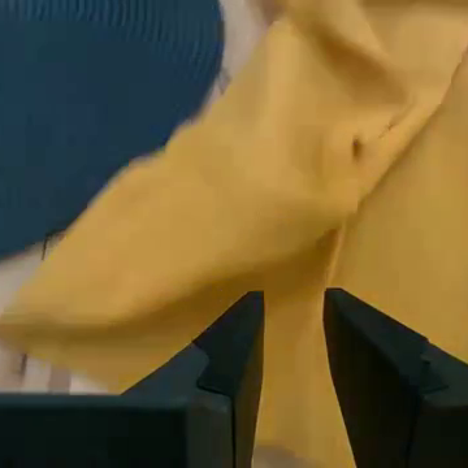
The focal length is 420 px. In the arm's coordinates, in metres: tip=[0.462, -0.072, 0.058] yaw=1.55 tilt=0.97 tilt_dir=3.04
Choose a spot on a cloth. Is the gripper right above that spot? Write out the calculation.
Cloth: pixel (411, 168)
Spot straight below the gripper: (267, 377)
Offset right in the image ≈ 0.079 m
Offset up in the image ≈ 0.112 m
Image right, in the arm's axes = (cos(yaw), sin(yaw)) = (cos(1.55), sin(1.55)) = (0.021, 1.000)
Image up, in the arm's axes = (-sin(yaw), cos(yaw)) = (-1.000, 0.021)
Move = offset right · image right + offset up · image up = 0.079 · (0.021, 1.000) + 0.112 · (-1.000, 0.021) = (-0.110, 0.081) m
New position = tip + move = (0.462, -0.072) + (-0.110, 0.081) = (0.352, 0.009) m
Distance to move = √((-0.110)² + 0.081²) = 0.137 m
Lined up (within 0.02 m)? 0.137 ≥ 0.02, so no
